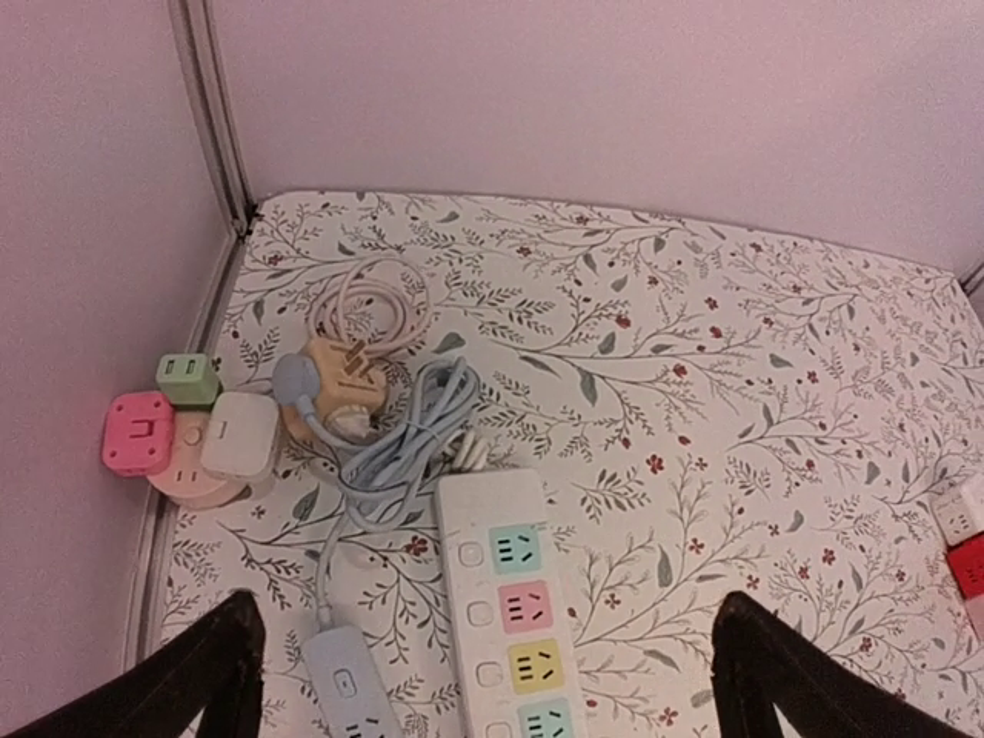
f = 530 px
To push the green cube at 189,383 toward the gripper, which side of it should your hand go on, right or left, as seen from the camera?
Left
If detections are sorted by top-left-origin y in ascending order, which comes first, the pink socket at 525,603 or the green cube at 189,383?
The green cube
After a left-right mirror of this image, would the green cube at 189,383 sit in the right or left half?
Right
